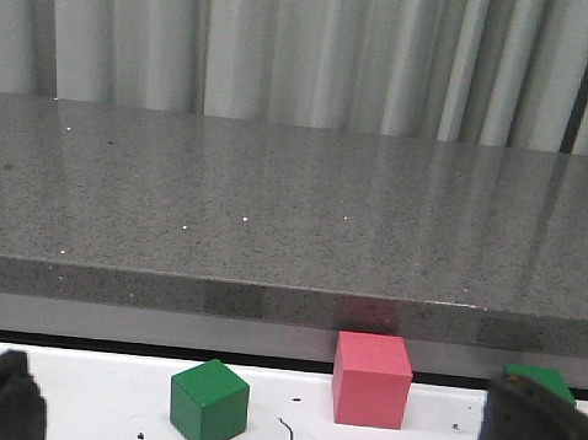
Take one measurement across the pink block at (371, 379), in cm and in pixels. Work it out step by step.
Physical size ≈ 8.3 cm
Edges: (367, 426), (376, 334)
Size in the image = √((376 - 367)² + (426 - 334)²) = 92 px
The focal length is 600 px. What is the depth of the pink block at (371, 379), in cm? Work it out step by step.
Distance from the camera = focal length × physical size / size in the image = 600 × 8.3 / 92 = 54.1 cm
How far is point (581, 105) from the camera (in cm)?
111.7
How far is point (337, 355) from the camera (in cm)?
55.8
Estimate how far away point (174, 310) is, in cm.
58.6
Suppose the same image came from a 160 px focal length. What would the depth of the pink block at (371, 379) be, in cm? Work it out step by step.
Distance from the camera = focal length × physical size / size in the image = 160 × 8.3 / 92 = 14.4 cm
